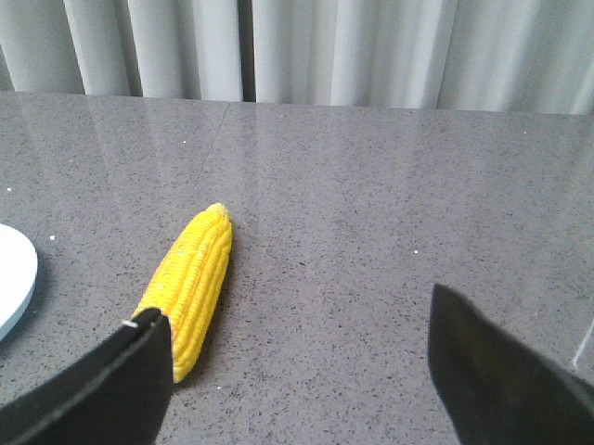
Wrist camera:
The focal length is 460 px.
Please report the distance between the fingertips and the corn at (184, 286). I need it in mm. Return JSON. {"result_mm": 213}
